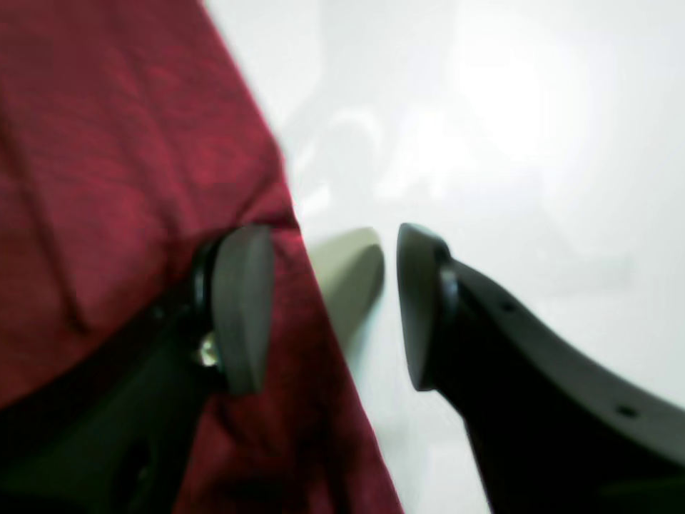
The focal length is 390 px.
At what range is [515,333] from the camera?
6.7 cm

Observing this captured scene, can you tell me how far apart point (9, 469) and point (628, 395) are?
0.08 metres

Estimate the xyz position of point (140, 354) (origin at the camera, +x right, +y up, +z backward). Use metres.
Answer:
(-0.034, -0.017, -0.065)

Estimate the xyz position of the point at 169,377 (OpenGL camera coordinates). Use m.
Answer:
(-0.033, -0.023, -0.072)

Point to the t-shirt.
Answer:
(49, 215)

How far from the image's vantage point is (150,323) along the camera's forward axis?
7.4cm

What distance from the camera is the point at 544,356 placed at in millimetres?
61

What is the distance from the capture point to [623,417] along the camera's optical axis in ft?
0.16

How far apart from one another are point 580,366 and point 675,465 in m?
0.02

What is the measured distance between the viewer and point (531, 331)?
2.64 inches

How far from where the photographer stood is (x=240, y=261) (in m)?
0.08

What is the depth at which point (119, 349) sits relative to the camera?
6.7cm

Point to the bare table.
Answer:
(584, 142)

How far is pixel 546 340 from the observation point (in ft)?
0.21
